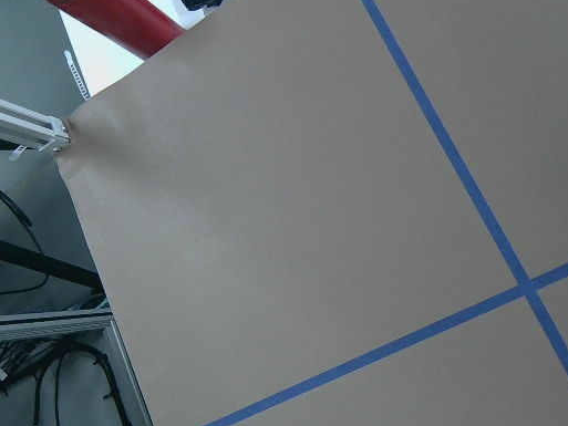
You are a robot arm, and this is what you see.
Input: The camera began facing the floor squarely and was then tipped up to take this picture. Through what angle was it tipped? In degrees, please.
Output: approx. 23°
